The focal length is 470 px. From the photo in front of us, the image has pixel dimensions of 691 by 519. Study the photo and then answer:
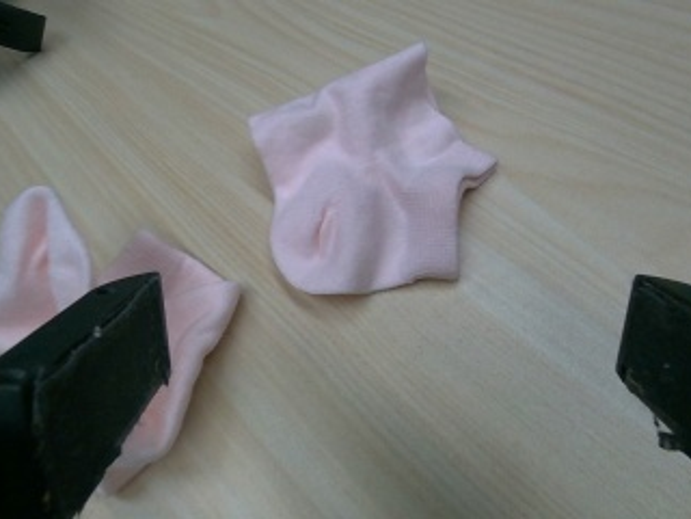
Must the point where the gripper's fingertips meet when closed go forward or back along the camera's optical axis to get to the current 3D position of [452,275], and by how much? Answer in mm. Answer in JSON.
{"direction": "forward", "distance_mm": 49}

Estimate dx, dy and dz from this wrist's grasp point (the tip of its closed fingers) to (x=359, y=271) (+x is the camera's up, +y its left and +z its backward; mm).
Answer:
(4, 5, -51)

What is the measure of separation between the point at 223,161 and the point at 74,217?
0.239ft

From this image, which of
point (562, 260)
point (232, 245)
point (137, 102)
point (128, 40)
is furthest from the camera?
point (128, 40)

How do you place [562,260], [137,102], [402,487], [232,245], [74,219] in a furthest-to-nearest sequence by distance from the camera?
1. [137,102]
2. [74,219]
3. [232,245]
4. [562,260]
5. [402,487]

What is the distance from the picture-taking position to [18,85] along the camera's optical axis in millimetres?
276

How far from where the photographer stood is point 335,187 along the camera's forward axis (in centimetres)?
17.2

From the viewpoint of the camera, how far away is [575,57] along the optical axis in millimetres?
211

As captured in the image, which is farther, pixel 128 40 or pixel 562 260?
pixel 128 40

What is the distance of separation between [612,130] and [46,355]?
20.4 cm

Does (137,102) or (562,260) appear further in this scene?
(137,102)

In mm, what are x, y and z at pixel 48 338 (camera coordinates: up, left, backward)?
(-11, 43, -67)

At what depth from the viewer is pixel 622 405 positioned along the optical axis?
0.449 ft

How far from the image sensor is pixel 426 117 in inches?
7.46

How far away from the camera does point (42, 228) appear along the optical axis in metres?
0.14

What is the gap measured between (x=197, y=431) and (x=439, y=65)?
0.19 m

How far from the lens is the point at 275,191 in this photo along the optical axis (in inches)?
7.50

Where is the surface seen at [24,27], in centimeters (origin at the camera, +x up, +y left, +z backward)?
(13.6, 18.7, -27.3)

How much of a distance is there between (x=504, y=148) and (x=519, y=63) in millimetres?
53

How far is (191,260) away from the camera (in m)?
0.18

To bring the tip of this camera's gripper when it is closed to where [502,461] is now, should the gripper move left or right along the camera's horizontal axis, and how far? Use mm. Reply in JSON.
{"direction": "right", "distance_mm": 36}

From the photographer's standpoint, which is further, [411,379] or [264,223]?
[264,223]

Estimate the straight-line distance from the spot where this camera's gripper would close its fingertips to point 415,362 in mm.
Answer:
50

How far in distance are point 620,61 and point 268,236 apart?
6.78 inches

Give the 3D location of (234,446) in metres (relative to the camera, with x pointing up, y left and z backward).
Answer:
(-0.060, 0.036, -0.150)

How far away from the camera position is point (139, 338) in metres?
0.08

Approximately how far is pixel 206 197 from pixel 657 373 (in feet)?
0.58
